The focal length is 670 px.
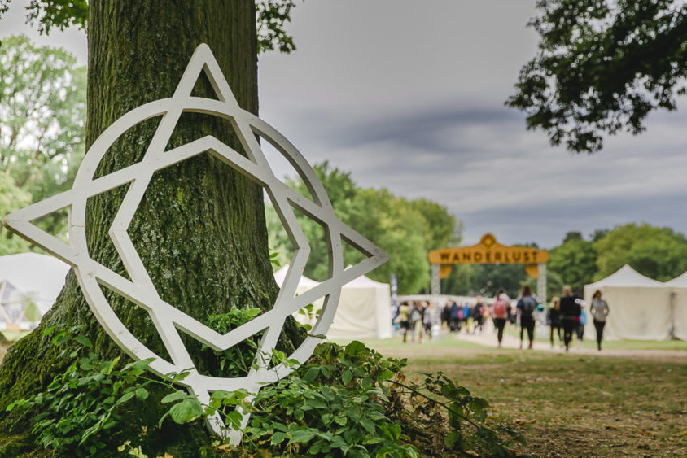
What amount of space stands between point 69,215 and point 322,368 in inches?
66.6

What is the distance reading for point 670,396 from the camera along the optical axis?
8.69m

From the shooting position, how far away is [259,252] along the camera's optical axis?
15.9 feet

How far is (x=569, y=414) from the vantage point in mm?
7211

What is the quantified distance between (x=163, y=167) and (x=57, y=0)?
8797 millimetres

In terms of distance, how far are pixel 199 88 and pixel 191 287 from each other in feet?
4.47

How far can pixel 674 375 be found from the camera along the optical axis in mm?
11405

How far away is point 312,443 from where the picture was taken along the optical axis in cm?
370

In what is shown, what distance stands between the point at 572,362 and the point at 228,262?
37.8 feet

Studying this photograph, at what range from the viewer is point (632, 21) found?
14.2 m

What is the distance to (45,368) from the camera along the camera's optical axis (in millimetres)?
4048

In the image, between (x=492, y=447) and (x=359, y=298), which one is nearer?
(x=492, y=447)

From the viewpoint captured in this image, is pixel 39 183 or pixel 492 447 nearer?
pixel 492 447

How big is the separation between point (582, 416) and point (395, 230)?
61775mm

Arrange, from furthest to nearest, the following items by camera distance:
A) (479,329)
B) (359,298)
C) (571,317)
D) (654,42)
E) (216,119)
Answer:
(479,329) → (359,298) → (571,317) → (654,42) → (216,119)

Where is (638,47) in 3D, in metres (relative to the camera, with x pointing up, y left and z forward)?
(3.80, -6.19, 14.17)

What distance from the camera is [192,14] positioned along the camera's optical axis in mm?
4580

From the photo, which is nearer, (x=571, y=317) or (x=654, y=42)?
(x=654, y=42)

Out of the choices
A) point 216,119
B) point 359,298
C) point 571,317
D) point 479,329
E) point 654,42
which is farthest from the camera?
point 479,329

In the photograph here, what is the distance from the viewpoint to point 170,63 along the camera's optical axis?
4482 millimetres

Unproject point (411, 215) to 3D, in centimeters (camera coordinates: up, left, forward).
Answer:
(147, -772, 7619)

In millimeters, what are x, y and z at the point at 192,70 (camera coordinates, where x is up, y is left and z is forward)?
(1005, 957, 4251)

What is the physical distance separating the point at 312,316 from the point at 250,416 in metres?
1.15
